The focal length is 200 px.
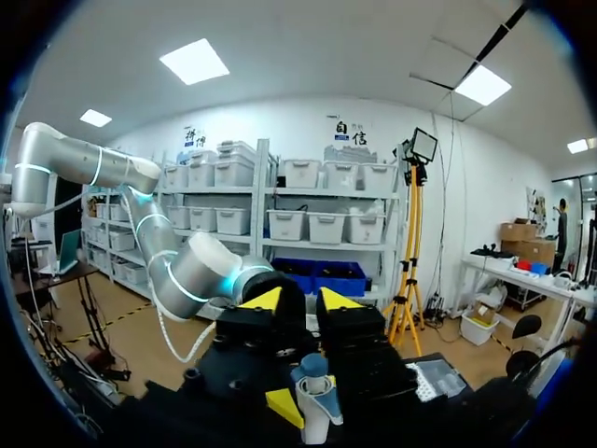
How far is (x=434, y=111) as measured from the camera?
1.909 meters

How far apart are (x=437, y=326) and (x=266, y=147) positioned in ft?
8.524

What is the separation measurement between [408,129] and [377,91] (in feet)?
1.922

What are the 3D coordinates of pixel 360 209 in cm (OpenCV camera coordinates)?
(44.6, -6.8, 147.3)

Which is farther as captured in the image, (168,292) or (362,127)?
(362,127)

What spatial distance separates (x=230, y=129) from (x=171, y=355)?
8.185 ft

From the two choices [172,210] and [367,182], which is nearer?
[367,182]

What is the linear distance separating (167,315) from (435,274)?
8.315ft

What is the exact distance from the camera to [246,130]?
2.145 m

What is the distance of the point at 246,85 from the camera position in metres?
1.859

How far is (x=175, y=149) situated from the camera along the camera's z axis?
222.9 centimetres

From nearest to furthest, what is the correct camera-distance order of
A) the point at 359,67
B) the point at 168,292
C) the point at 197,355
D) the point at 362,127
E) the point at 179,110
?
the point at 168,292 → the point at 197,355 → the point at 359,67 → the point at 362,127 → the point at 179,110

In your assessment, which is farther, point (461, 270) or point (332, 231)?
point (461, 270)

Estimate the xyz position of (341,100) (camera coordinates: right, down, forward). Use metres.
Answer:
(0.476, -1.430, 2.047)

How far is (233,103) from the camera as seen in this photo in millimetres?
2179

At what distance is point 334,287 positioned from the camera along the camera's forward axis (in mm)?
1443

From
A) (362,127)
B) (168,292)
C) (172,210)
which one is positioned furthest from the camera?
(362,127)

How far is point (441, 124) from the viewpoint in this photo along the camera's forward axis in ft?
6.318

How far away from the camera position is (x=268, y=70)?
5.268ft

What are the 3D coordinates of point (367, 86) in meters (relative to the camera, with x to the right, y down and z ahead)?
(0.725, -1.486, 1.767)

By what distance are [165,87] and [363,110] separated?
2485 millimetres

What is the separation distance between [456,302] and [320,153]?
2.485 meters

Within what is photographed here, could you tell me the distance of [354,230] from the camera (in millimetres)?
1463
